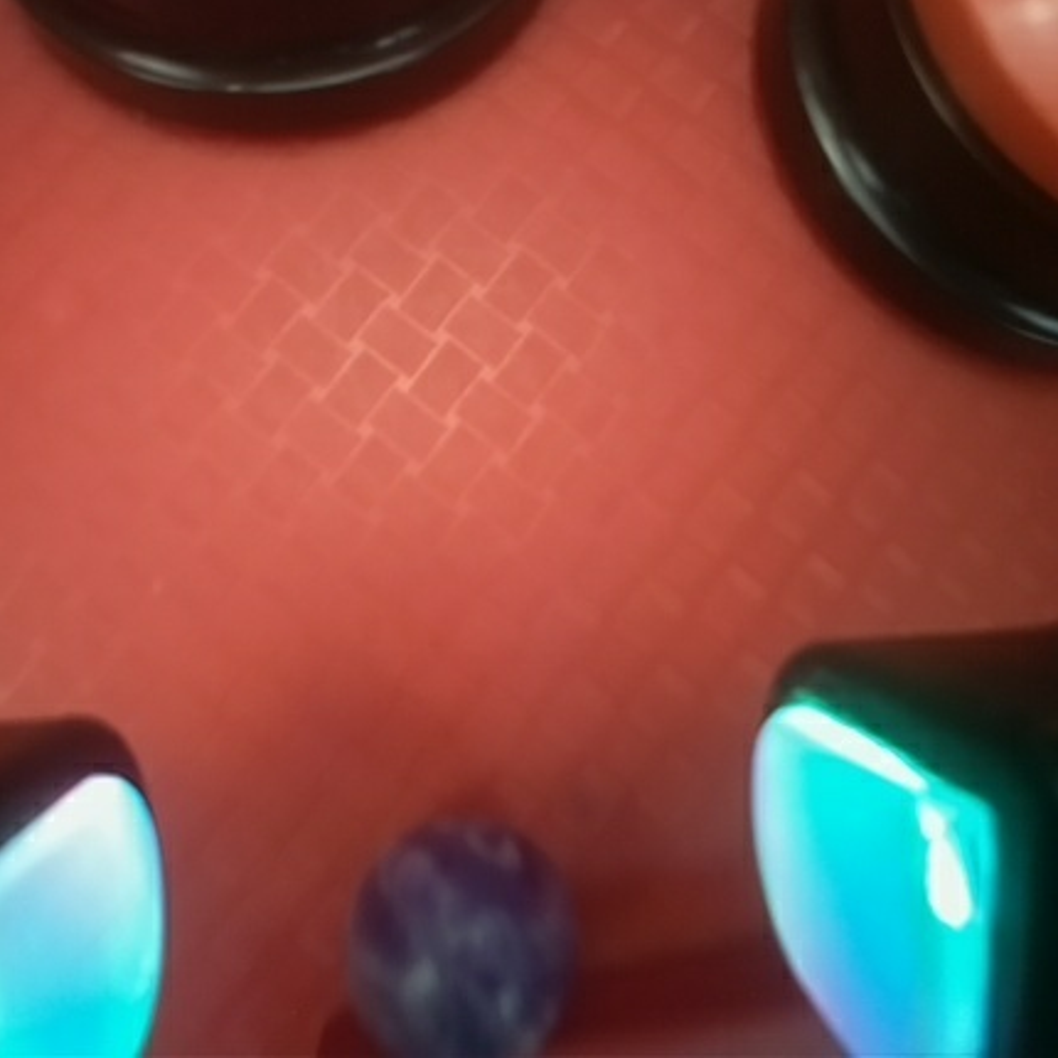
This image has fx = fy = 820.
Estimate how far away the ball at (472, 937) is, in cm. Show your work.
Physical size ≈ 2.5 cm
Opposite edges: (350, 937), (574, 937)
Size in the image = 574 − 350 = 224 px
Distance = focal length × physical size ÷ size in the image = 820 × 2.5 ÷ 224 = 9.2 cm
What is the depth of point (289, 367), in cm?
11.4
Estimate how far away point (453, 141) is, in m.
0.12
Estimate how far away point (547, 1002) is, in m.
0.09
